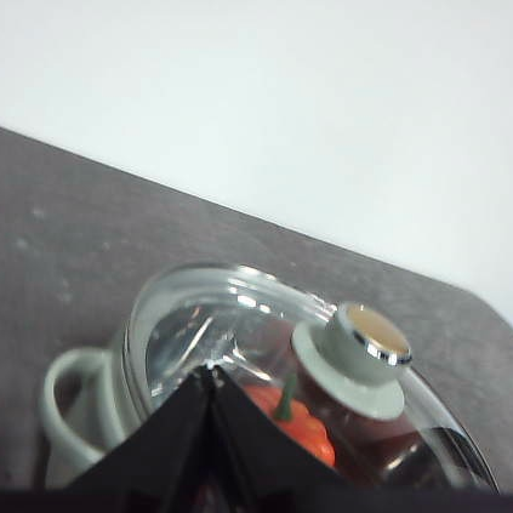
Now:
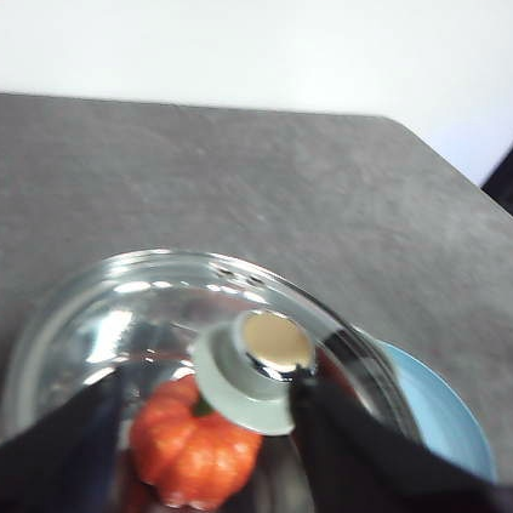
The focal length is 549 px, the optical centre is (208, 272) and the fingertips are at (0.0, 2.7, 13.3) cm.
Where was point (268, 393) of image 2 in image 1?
[365, 377]
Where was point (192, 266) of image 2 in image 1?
[291, 301]
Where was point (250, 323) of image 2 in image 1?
[356, 315]
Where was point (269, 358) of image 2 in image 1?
[373, 338]
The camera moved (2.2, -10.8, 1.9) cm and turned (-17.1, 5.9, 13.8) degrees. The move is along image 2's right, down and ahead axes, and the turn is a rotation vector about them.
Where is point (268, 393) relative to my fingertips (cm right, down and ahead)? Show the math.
In image 1: (365, 377)
Lens distortion: small
Without the rotation = (365, 377) rotated by (17.1, -5.9, -13.8) degrees = (306, 180)
Shift in y = 180 − 393 = -213 px
Pixels from centre = 180 − 272 = -92 px
Depth = (focal length × move down − pixels from centre × move ahead) ÷ shift = (549 × (-10.8) − (-92) × 1.9) ÷ (-213) = (-5929.2 − (-174.8)) ÷ (-213) = -5754.4 ÷ (-213) = 27.0 cm
Right of the camera = (x − centre x) × depth ÷ focal length = (268 − 208) × 27.0 ÷ 549 = 3.0 cm
Down from the camera = (y − centre y) × depth ÷ focal length = (393 − 272) × 27.0 ÷ 549 = 6.0 cm
From the fingertips = (right, down, depth) − fingertips = (3.0, 6.0, 27.0) − (0.0, 2.7, 13.3) = (3.0, 3.3, 13.7) cm
Would the fingertips close on that exact spot? no
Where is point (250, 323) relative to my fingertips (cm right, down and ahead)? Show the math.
In image 1: (356, 315)
Lens distortion: small
Without the rotation = (356, 315) rotated by (17.1, -5.9, -13.8) degrees = (287, 121)
Shift in y = 121 − 323 = -202 px
Pixels from centre = 121 − 272 = -151 px
Depth = (focal length × move down − pixels from centre × move ahead) ÷ shift = (549 × (-10.8) − (-151) × 1.9) ÷ (-202) = (-5929.2 − (-286.9)) ÷ (-202) = -5642.3 ÷ (-202) = 27.9 cm
Right of the camera = (x − centre x) × depth ÷ focal length = (250 − 208) × 27.9 ÷ 549 = 2.1 cm
Down from the camera = (y − centre y) × depth ÷ focal length = (323 − 272) × 27.9 ÷ 549 = 2.6 cm
From the fingertips = (right, down, depth) − fingertips = (2.1, 2.6, 27.9) − (0.0, 2.7, 13.3) = (2.1, -0.1, 14.6) cm
Would the fingertips close on that exact spot? no
